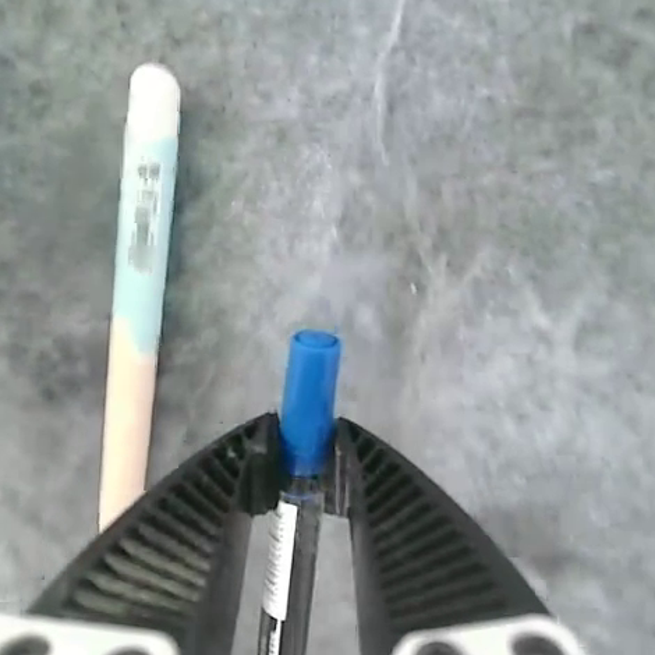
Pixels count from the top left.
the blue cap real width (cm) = 1.0
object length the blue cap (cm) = 2.9
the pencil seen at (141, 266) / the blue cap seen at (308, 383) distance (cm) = 6.1
